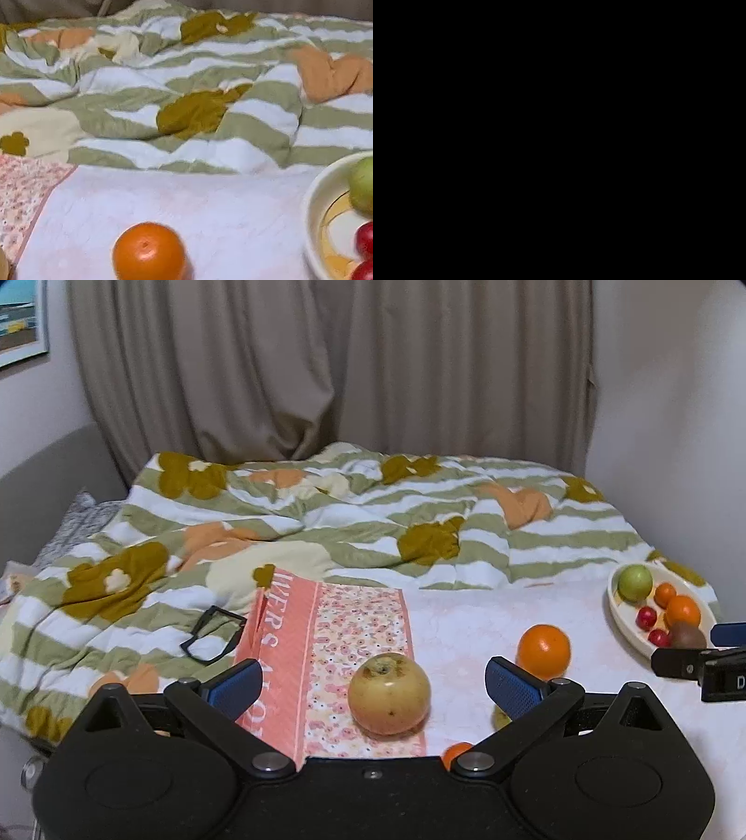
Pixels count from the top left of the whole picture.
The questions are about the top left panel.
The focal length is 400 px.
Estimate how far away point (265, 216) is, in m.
0.36
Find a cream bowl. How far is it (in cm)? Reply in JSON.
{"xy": [316, 209], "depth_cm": 33.5}
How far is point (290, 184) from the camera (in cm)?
39.3
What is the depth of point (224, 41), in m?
1.05
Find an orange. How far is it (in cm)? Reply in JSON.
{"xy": [149, 260], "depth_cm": 29.0}
